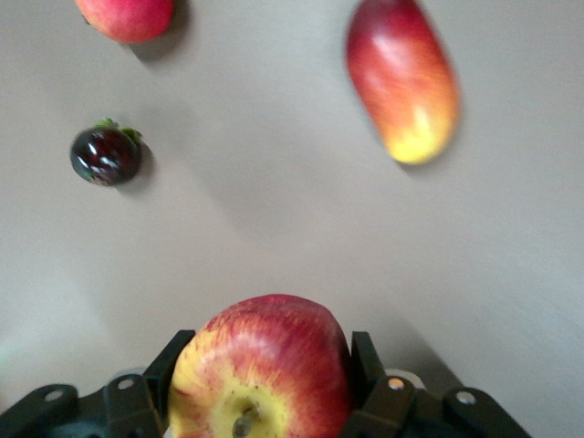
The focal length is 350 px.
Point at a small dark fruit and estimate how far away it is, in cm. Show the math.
Location: (106, 151)
Edges: (94, 183), (118, 126)
Size in the image = sqrt((118 - 94)^2 + (183 - 126)^2) = 62 px
Physical size: about 5.8 cm
Depth = focal length * physical size / size in the image = 350 * 5.8 / 62 = 32.7 cm
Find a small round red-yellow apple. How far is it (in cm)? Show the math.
Location: (266, 364)
Edges: (175, 366), (348, 366)
Size in the image = 348 - 175 = 173 px
Physical size: about 6.1 cm
Depth = focal length * physical size / size in the image = 350 * 6.1 / 173 = 12.3 cm
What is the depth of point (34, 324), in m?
0.45
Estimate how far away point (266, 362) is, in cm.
11.3
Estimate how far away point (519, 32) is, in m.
0.25
